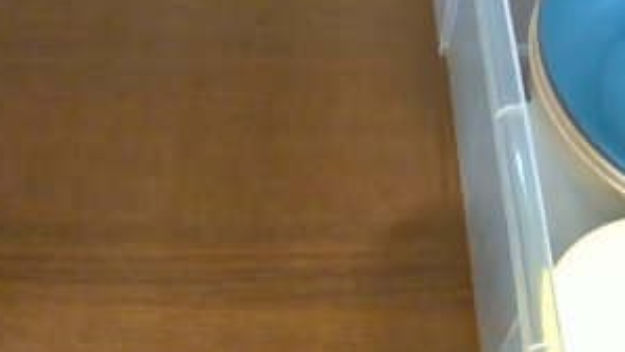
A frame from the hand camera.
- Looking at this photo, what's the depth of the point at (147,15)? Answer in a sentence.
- The range from the camera to the point at (147,15) is 43.3 centimetres.
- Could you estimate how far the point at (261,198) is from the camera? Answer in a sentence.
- Relative to the camera, the point at (261,198) sits at a depth of 36.4 centimetres.
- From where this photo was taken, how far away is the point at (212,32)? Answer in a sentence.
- The range from the camera to the point at (212,32) is 42.5 centimetres.
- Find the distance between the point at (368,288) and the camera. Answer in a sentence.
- From where the picture was taken, the point at (368,288) is about 33.7 centimetres away.
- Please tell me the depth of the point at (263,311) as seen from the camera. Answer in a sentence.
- Looking through the camera, the point at (263,311) is about 33.0 centimetres away.
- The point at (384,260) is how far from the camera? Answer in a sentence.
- The point at (384,260) appears at a camera distance of 34.5 centimetres.
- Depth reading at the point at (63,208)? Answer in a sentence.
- The photo places the point at (63,208) at a depth of 35.9 centimetres.
